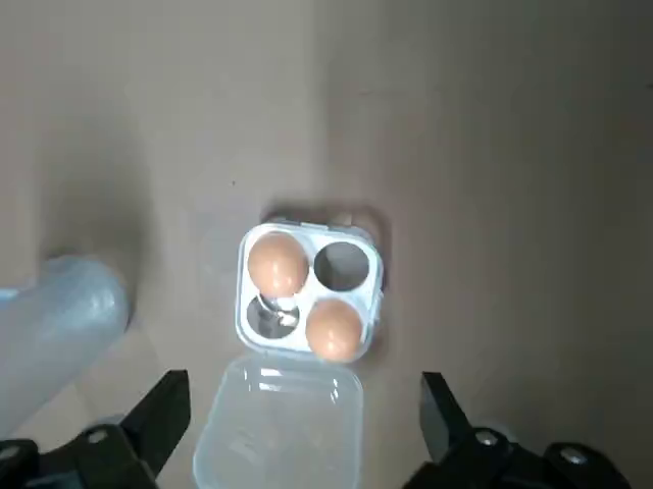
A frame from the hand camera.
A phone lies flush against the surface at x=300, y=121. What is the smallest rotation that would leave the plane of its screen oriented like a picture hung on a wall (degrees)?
90 deg
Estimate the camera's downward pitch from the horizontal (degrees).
73 deg
